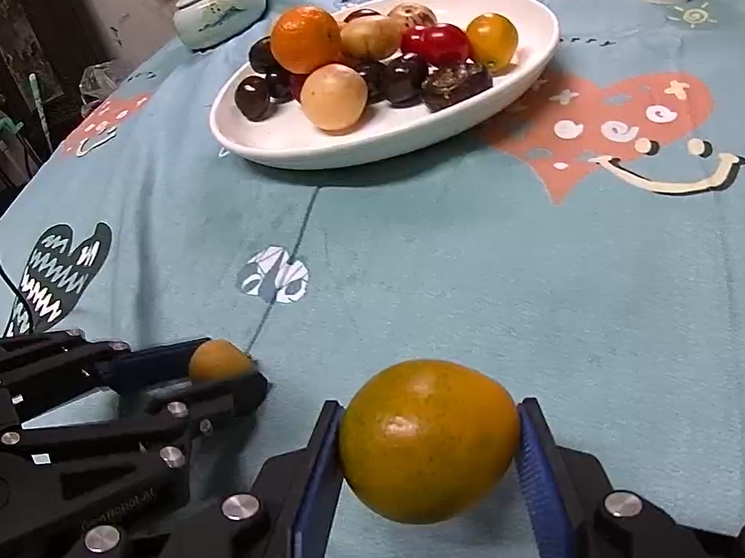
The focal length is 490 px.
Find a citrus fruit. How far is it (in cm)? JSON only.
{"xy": [429, 442], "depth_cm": 9.6}
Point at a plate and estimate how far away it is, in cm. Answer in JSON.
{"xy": [298, 150], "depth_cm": 24.5}
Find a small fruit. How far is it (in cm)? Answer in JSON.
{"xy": [218, 360], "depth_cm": 18.7}
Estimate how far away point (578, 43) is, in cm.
32.4
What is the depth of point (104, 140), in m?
0.452
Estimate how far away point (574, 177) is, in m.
0.231
